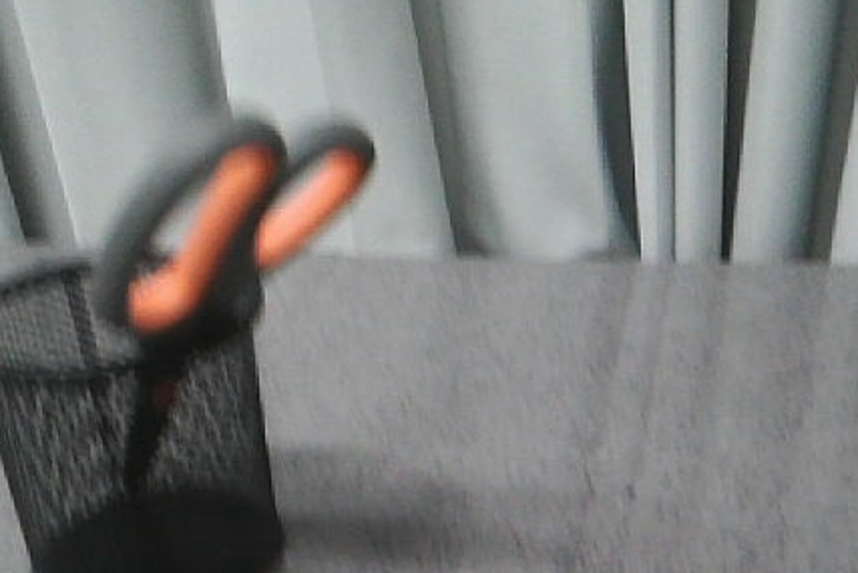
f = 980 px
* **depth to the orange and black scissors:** 23.0 cm
